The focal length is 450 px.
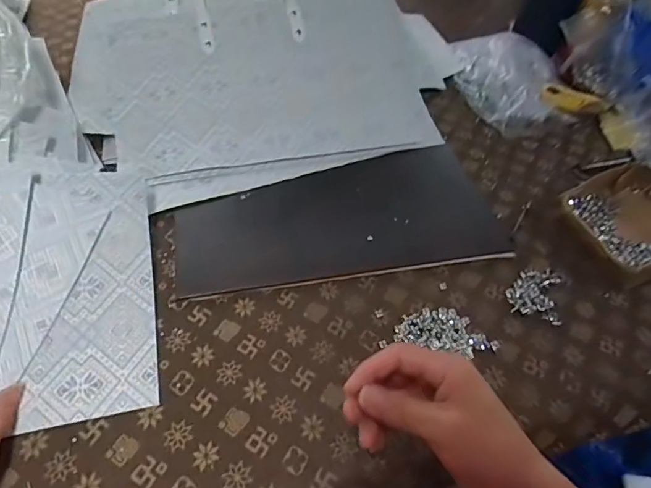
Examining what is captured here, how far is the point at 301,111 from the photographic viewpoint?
0.647 metres

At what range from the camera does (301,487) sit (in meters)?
0.376

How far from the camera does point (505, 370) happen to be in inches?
17.91

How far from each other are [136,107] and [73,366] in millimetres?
358

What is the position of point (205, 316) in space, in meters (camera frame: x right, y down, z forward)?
(-0.126, 0.076, 0.473)

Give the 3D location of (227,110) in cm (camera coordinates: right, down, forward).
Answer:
(-13.7, -18.7, 63.1)

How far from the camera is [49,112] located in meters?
0.538

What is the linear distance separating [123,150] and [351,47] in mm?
357

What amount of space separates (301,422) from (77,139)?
1.407 feet

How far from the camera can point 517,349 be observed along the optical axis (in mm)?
473

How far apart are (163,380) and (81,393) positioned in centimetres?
7.1

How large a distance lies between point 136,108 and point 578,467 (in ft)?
3.271

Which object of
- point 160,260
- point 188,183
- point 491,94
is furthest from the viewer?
point 491,94

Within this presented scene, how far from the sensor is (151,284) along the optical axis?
18.73 inches

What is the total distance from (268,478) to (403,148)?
0.463 m

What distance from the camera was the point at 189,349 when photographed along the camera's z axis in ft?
1.469

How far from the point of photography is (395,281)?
0.521 m

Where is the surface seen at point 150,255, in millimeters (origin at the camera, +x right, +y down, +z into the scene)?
(-190, 12, 490)

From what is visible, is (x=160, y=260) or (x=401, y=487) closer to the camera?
(x=401, y=487)

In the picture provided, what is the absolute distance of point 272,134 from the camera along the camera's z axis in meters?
0.631

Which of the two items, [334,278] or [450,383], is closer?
[450,383]

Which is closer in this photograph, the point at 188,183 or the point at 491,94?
the point at 188,183

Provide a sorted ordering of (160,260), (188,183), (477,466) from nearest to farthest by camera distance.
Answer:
(477,466) → (160,260) → (188,183)
